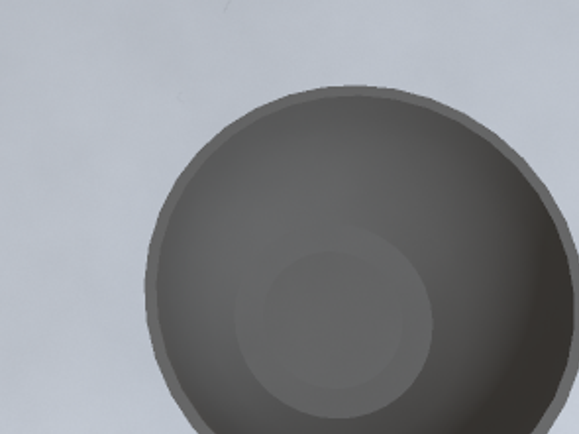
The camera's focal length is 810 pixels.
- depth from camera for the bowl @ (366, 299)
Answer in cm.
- Around 25.2 centimeters.
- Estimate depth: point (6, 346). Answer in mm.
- Depth: 236 millimeters.
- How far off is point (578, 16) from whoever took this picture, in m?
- About 0.296 meters.
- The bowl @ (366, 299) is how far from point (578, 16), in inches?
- It comes to 4.9 inches.
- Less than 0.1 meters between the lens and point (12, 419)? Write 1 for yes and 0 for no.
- 0
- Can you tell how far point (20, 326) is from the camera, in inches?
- It's roughly 9.4 inches from the lens.
